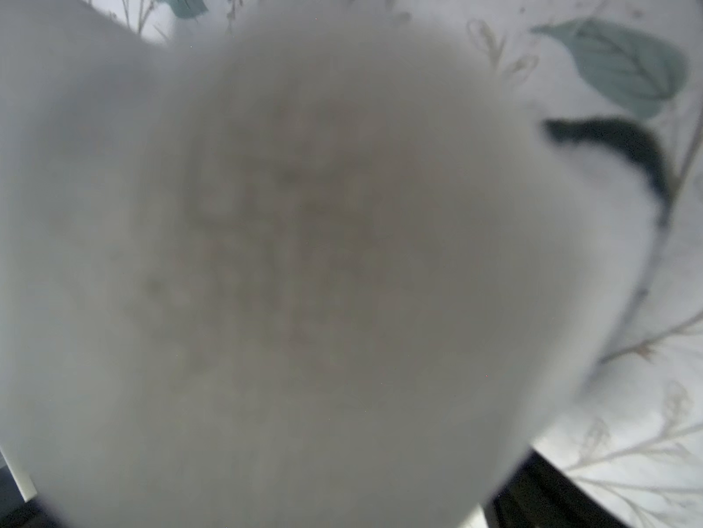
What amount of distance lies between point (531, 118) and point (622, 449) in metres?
0.101

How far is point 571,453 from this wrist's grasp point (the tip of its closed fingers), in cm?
8.3

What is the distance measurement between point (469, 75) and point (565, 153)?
0.118 ft

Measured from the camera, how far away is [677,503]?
0.097 metres

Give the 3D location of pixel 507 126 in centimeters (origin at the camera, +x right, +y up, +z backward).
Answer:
(4.8, 3.9, -9.4)

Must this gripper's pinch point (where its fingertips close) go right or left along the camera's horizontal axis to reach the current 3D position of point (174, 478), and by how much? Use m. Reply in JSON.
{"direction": "left", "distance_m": 0.033}

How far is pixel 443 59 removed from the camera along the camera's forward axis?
0.320 feet

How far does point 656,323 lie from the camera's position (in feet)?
0.291

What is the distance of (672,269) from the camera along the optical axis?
8.5 centimetres

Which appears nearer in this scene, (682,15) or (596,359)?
(682,15)

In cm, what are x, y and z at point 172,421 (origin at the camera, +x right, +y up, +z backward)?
(-4.2, -3.4, -6.7)

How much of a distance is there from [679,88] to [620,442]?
9.5 centimetres

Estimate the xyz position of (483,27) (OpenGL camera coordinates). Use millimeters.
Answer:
(39, 66, -90)

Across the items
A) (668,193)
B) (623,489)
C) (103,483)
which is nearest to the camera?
(103,483)

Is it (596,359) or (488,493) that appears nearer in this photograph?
(488,493)

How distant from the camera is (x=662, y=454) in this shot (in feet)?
0.312

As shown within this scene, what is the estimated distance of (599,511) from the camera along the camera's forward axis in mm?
62

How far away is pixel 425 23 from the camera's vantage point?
9.7cm

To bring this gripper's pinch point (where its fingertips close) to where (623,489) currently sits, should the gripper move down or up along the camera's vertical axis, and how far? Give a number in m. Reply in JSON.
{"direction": "down", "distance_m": 0.019}

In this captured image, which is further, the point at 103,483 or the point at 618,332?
the point at 618,332

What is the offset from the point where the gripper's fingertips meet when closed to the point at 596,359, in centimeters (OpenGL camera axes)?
(8.1, 2.2, -0.2)

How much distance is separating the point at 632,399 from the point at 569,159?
7.0 cm

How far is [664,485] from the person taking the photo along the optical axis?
3.82 inches

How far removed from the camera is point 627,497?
0.103 metres

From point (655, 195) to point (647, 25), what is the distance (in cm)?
3.9

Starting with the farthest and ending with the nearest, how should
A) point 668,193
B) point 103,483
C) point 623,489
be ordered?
1. point 623,489
2. point 668,193
3. point 103,483

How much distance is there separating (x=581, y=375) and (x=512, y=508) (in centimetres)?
5.0
